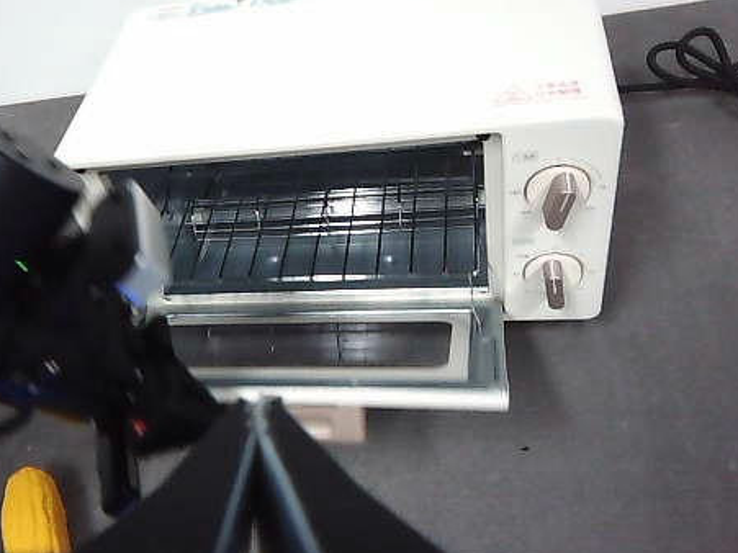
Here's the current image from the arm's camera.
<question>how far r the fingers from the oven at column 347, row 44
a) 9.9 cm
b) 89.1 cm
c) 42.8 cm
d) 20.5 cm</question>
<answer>c</answer>
